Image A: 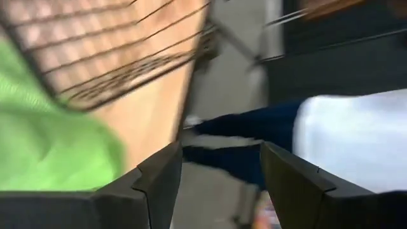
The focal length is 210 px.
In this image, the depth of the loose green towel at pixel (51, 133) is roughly 252 millimetres.
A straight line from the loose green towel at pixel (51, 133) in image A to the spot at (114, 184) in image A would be 249 millimetres long.
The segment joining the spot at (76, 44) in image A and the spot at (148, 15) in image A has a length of 139 millimetres.
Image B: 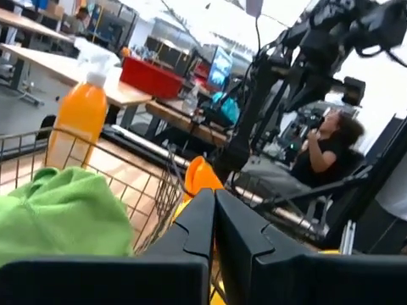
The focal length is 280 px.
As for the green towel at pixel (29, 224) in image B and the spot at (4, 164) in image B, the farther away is the spot at (4, 164) in image B.
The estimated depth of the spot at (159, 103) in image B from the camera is 2051 millimetres.
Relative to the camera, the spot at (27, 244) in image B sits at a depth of 216 millimetres.
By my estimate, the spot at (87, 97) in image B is 442 millimetres from the camera.
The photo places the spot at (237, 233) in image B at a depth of 71 millimetres.
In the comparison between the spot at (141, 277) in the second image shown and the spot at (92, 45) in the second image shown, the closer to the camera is the spot at (141, 277) in the second image shown.
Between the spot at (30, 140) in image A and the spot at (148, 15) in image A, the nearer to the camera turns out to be the spot at (30, 140) in image A.
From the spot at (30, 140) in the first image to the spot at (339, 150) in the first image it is 560 millimetres.
